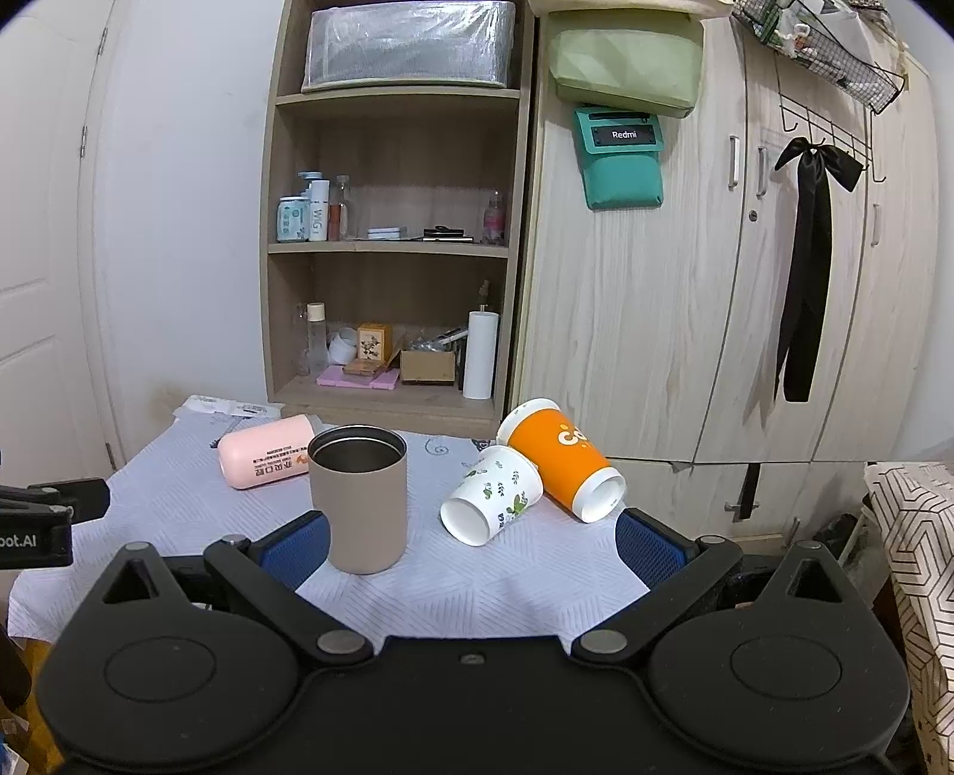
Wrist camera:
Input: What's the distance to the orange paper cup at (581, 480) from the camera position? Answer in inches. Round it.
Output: Maybe 16 inches.
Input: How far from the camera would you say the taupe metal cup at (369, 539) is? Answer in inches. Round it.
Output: Estimated at 13 inches.
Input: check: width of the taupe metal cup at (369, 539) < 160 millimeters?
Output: Yes.
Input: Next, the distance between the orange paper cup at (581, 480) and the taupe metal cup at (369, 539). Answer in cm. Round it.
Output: It comes to 21 centimeters.
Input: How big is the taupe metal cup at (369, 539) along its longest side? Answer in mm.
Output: Somewhere around 120 millimeters.
